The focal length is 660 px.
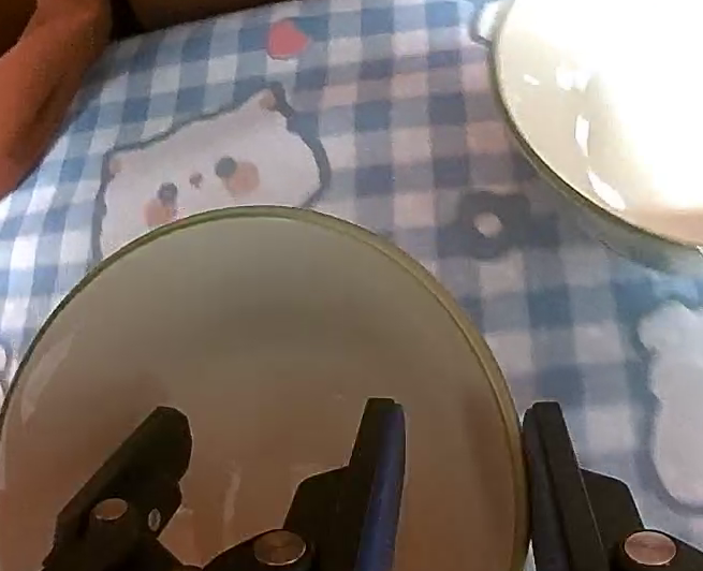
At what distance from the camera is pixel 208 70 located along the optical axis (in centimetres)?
29.5

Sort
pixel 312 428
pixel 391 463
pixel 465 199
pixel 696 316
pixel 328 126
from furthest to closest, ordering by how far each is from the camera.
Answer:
1. pixel 328 126
2. pixel 465 199
3. pixel 696 316
4. pixel 312 428
5. pixel 391 463

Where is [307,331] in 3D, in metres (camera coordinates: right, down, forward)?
(-0.010, 0.011, 0.153)

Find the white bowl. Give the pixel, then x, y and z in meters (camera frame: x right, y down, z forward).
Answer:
(701,90), at (0.120, -0.068, 0.199)

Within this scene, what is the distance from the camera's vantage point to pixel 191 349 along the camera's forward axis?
0.522 feet

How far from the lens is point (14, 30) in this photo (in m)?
0.372

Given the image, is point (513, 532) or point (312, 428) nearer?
point (513, 532)

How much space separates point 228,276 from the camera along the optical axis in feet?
0.506

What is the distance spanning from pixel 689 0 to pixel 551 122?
0.234ft

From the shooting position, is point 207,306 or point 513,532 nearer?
point 513,532

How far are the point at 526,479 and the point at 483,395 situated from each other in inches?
0.75

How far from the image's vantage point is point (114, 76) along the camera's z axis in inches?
12.20

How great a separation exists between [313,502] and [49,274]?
21.7cm

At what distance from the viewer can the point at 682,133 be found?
0.203 m

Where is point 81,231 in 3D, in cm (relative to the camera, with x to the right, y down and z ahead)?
(-12.0, -2.2, 27.4)

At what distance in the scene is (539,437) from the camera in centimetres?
10.6

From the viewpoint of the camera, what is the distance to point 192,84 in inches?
11.58

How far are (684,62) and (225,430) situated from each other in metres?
0.187
